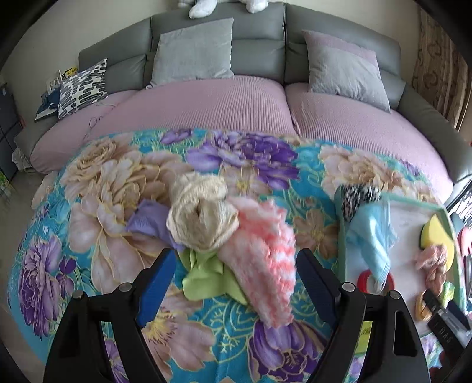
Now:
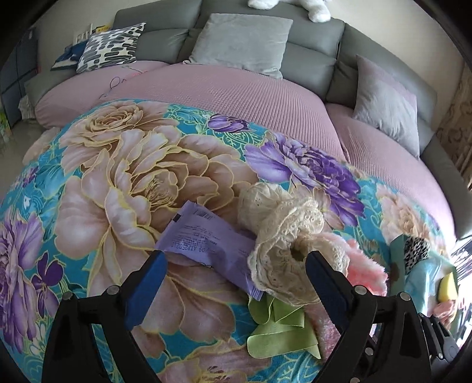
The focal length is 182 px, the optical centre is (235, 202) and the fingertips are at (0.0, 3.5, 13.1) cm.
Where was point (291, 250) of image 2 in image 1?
[198, 214]
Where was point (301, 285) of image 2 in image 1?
[201, 235]
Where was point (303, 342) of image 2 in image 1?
[226, 287]
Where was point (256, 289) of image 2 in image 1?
[177, 244]
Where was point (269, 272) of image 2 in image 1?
[185, 231]
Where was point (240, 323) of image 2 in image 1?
[177, 272]
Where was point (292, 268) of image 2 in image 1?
[196, 225]
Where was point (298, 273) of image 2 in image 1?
[198, 227]
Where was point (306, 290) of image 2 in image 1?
[205, 239]
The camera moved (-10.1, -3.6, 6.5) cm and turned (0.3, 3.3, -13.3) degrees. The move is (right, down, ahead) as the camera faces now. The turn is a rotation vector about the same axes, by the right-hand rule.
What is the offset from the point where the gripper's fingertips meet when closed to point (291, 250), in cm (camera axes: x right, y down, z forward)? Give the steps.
In image 1: (198, 214)
Lens distortion: small
Corrected for the turn = (198, 214) rotated by (-0.3, -3.3, 13.3) degrees = (185, 205)
Parallax in x = 185 - 291 = -106 px
Pixels from centre = 185 - 235 = -50 px
Depth = (focal length · move right - pixels from centre · move ahead) / parallax = (182 · (-10.1) - (-50) · 6.5) / (-106) = (-1838.2 - (-325)) / (-106) = -1513.2 / (-106) = 14.3 cm
Right of the camera ≈ 4.7 cm
Down from the camera ≈ 4.0 cm
Offset = (right, down, depth) - fingertips = (4.7, 4.0, 14.3) - (0.0, 3.5, 13.1) = (4.7, 0.5, 1.2) cm
Between the fingers? maybe
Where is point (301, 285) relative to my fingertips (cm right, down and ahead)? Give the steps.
In image 1: (201, 235)
Lens distortion: too large to triangulate
Depth by eye ≈ 11.7 cm
Right of the camera ≈ 4.9 cm
Down from the camera ≈ 6.0 cm
Offset = (right, down, depth) - fingertips = (4.9, 6.0, 11.7) - (0.0, 3.5, 13.1) = (4.9, 2.5, -1.4) cm
Between the fingers? no
